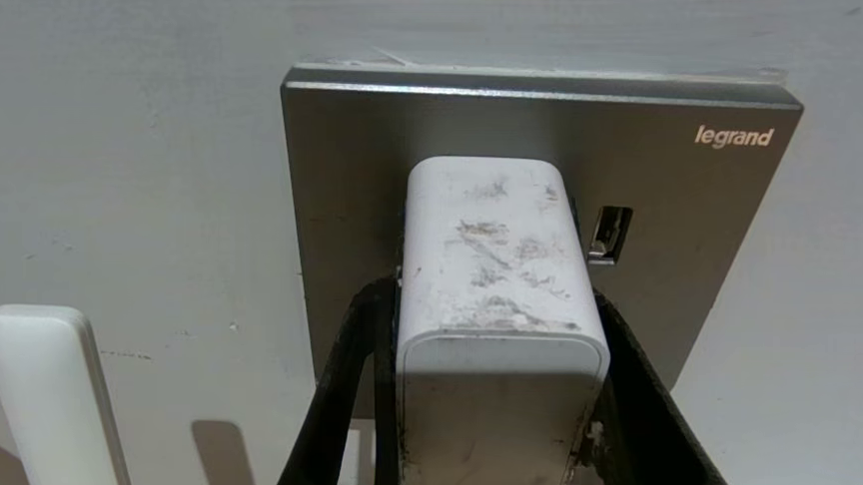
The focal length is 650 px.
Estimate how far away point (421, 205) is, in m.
0.11
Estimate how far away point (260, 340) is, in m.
0.16
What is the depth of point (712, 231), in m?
0.12
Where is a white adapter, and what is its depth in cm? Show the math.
Pixel: (503, 347)
Edges: (398, 344), (608, 357)
Size in pixels = sqrt((608 - 398)^2 + (357 - 344)^2) = 210 px
Physical size ≈ 2.9 cm
Depth = focal length * physical size / size in pixels = 650 * 2.9 / 210 = 9.0 cm
